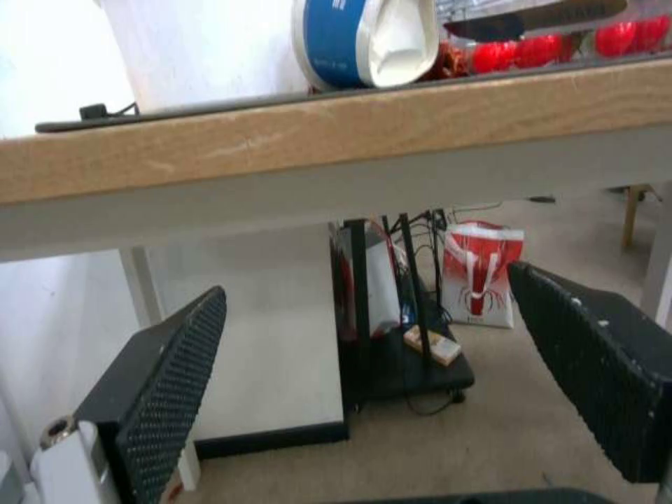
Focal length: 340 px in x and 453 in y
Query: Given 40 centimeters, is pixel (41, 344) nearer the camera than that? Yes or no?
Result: no
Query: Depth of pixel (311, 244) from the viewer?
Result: around 86 centimeters
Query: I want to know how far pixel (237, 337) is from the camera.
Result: around 91 centimeters
